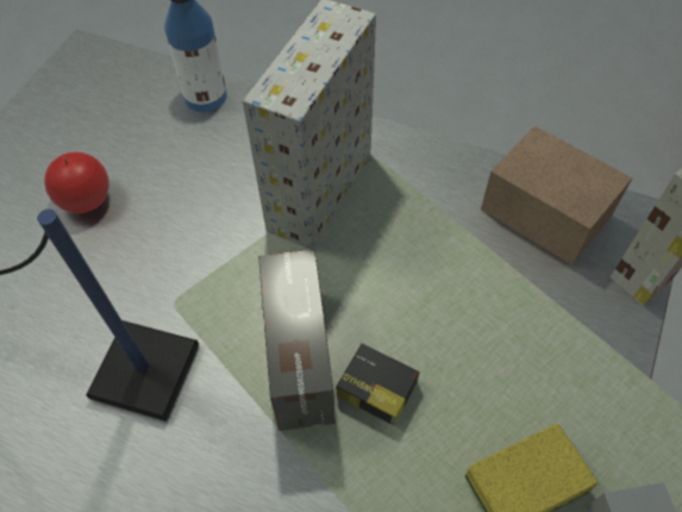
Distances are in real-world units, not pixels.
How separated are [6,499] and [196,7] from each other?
59.0 centimetres

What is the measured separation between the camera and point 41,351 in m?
0.738

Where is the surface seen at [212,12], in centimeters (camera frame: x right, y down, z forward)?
(-47.8, -90.1, 252.6)

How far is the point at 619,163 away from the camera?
6.889 feet

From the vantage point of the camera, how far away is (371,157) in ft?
2.907

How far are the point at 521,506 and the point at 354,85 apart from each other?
1.478 ft

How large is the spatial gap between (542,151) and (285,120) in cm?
32.2

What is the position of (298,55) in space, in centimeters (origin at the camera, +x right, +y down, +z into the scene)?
(-4.3, -19.8, 67.7)

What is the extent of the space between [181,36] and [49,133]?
243mm

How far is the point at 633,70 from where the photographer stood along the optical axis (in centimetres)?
231.9

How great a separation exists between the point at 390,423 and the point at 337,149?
30.2 centimetres

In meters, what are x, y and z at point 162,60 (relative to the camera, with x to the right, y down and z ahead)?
(-0.263, -0.287, 0.995)

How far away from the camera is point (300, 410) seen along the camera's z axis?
64.5cm

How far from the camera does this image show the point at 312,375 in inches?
24.50

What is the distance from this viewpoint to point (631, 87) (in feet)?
7.468

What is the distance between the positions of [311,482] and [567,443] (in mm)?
248

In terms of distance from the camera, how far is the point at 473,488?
649 mm

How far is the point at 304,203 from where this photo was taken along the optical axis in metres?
0.734
